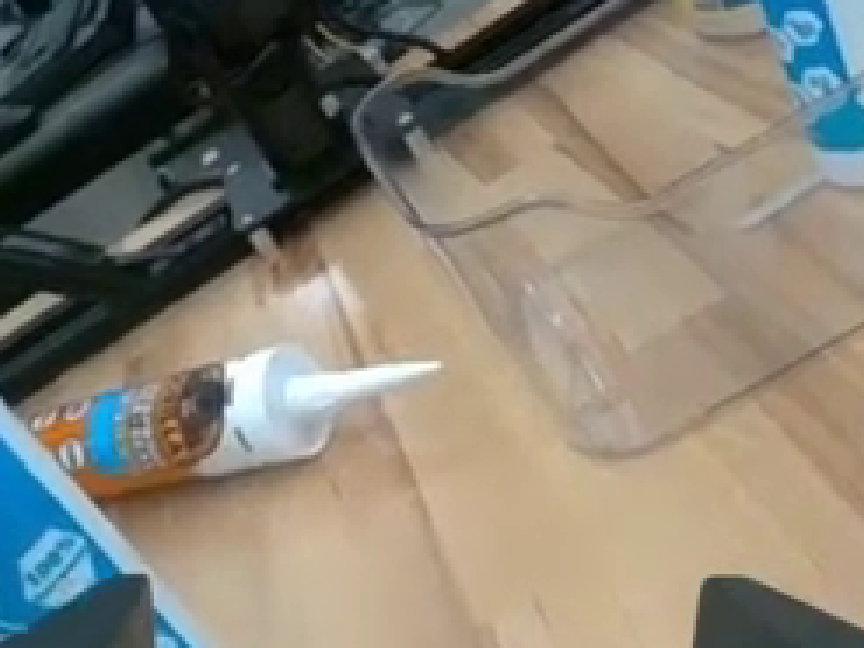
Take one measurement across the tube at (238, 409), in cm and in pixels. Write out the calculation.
Actual size: about 4.6 cm
Endpoints: (226, 363), (255, 468)
Size in pixels = sqrt((255 - 226)^2 + (468 - 363)^2) = 109 px
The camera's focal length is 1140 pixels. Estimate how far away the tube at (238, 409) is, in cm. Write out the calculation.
Depth = focal length * actual size / size in pixels = 1140 * 4.6 / 109 = 48.1 cm
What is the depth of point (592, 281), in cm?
47.5
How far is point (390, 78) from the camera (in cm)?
70.5
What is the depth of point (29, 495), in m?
0.293
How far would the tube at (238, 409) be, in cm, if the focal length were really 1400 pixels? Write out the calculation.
Depth = focal length * actual size / size in pixels = 1400 * 4.6 / 109 = 59.1 cm
